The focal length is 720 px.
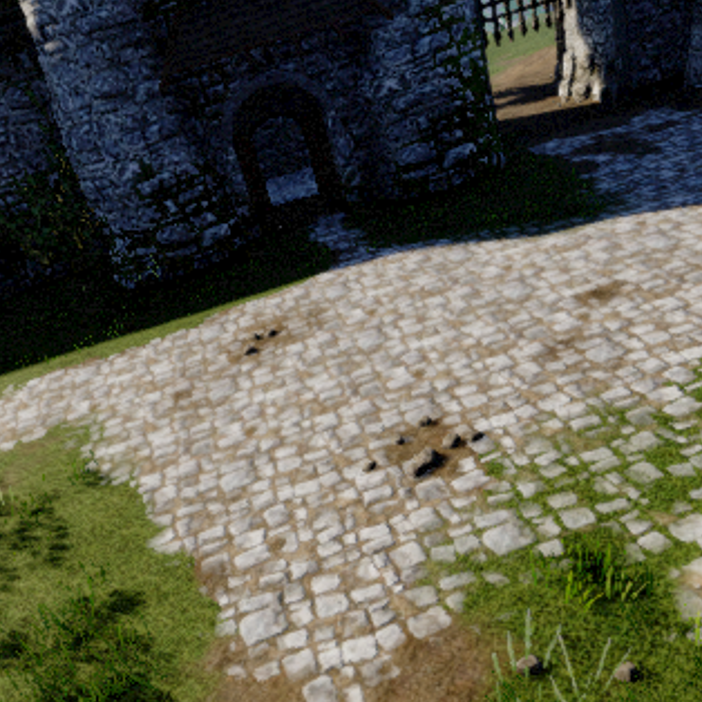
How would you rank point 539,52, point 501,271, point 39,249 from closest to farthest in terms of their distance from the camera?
point 501,271
point 39,249
point 539,52

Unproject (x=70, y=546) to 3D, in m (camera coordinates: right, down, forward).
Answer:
(-3.85, 2.68, 9.50)

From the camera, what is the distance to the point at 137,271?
20023mm

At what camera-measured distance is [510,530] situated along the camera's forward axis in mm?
7889

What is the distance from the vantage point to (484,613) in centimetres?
700

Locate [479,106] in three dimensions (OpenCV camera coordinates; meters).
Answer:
(3.61, -6.99, 20.84)

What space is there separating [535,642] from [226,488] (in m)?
4.74

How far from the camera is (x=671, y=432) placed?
8723 millimetres

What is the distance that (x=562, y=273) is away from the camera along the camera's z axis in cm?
1323

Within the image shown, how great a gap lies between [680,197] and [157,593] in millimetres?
12934

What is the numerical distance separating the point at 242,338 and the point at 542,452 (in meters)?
7.12

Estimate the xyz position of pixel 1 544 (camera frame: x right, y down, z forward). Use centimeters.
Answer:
(-505, 279, 993)

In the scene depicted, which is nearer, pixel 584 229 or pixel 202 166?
pixel 584 229

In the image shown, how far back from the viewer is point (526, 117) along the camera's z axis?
27953mm

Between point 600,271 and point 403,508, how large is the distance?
21.6ft

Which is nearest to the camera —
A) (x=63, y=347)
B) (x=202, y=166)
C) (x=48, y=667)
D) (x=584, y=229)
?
(x=48, y=667)

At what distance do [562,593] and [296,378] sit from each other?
20.4 feet

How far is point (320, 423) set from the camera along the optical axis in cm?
1072

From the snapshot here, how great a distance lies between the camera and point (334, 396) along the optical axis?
11.3 meters

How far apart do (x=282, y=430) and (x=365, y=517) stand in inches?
103

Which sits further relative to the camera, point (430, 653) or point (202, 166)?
point (202, 166)

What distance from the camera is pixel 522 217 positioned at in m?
17.3

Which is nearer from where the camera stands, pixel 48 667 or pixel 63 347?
pixel 48 667
